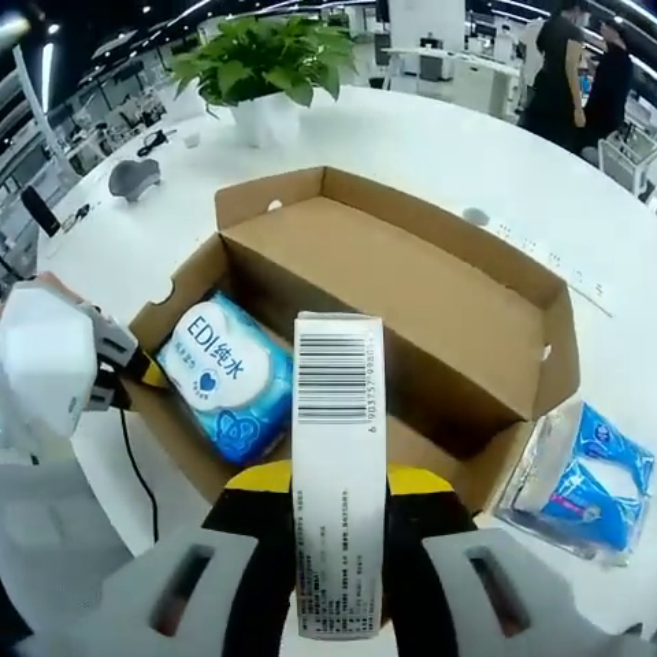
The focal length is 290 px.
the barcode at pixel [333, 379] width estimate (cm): 2
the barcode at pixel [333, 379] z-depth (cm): 8
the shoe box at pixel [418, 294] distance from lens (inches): 8
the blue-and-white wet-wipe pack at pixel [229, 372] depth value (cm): 20
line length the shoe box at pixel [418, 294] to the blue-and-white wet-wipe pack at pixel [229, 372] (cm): 15
